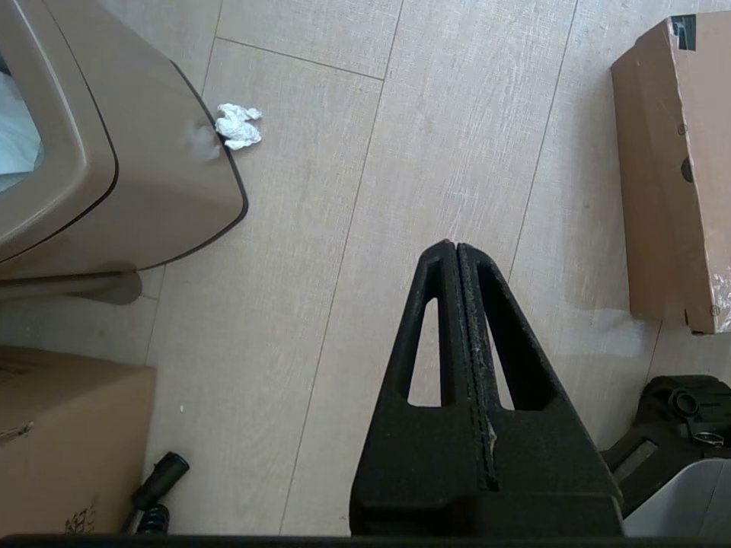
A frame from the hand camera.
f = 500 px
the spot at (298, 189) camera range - 20in
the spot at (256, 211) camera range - 20in
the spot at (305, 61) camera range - 21in
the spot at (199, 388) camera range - 21in
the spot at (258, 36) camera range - 21in
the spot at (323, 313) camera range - 21in
